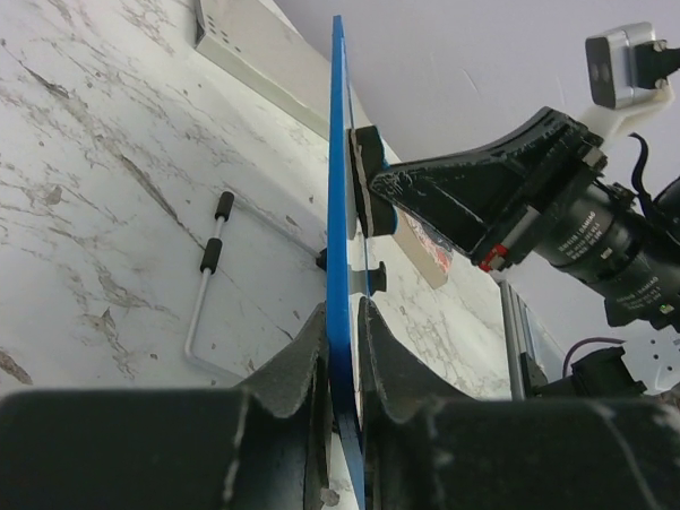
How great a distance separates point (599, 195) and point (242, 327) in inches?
9.32

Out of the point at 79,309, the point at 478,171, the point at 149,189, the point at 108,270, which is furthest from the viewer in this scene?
the point at 149,189

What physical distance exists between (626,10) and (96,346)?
0.792m

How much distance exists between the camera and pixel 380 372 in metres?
0.091

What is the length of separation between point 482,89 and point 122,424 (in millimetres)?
799

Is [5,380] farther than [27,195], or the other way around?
[27,195]

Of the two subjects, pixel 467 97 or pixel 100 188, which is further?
pixel 467 97

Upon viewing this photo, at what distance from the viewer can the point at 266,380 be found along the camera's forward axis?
86mm

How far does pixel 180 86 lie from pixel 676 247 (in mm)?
393

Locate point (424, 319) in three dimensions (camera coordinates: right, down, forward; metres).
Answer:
(0.100, 0.076, 0.517)

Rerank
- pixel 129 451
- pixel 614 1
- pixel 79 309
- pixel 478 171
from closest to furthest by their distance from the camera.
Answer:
pixel 129 451, pixel 79 309, pixel 478 171, pixel 614 1

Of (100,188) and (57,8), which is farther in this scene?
(57,8)

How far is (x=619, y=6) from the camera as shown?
632mm

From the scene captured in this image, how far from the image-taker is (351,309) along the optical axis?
0.122 m

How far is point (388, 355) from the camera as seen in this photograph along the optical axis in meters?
0.100

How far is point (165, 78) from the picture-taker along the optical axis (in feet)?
1.238

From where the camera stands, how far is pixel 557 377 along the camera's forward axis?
0.816 metres

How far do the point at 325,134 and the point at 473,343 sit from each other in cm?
33.8

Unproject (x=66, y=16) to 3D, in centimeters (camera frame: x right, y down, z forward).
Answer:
(-20.0, -17.4, 32.4)

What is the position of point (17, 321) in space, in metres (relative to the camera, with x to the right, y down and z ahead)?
(-0.143, 0.030, 0.199)

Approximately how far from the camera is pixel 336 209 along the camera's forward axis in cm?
14.2

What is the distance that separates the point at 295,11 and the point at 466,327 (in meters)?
0.585

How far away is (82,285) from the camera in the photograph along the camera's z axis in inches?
9.04
